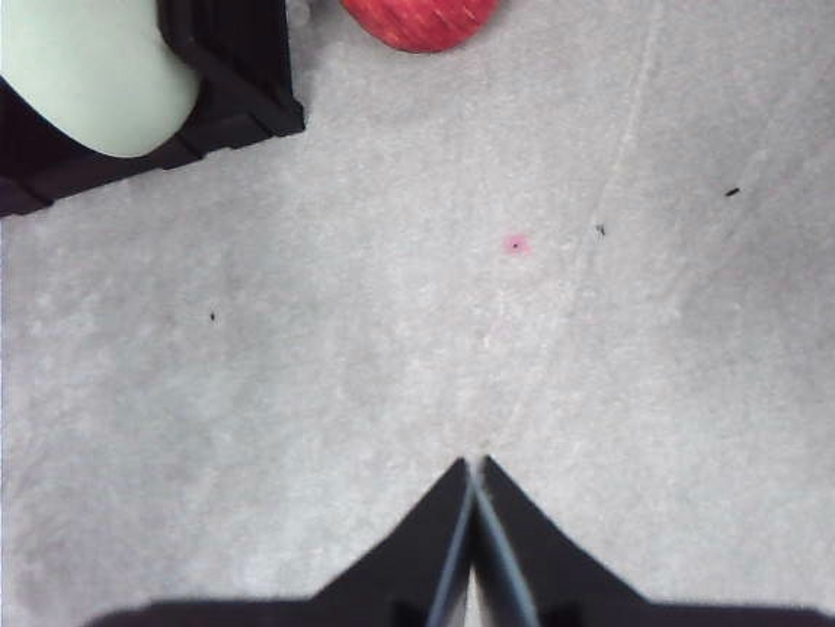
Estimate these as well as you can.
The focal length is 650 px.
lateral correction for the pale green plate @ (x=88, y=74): 14 centimetres to the left
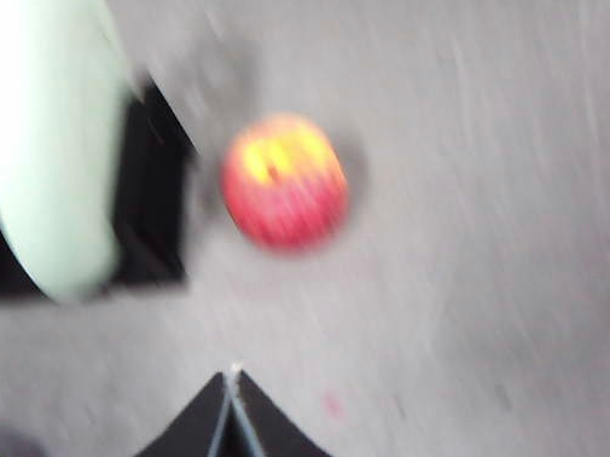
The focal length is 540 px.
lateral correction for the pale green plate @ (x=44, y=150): 9 centimetres to the left
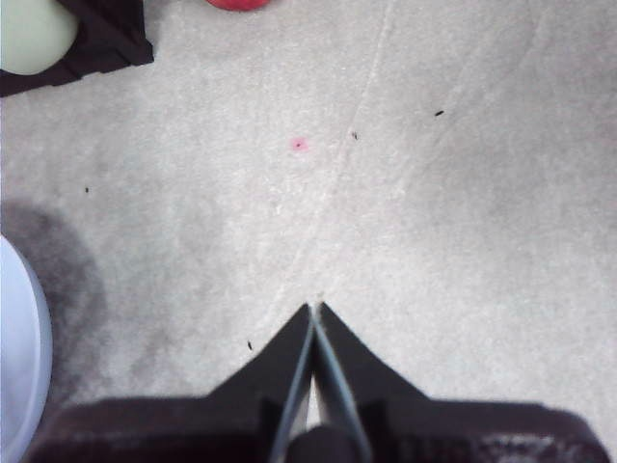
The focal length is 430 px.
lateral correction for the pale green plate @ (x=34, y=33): 16 centimetres to the left
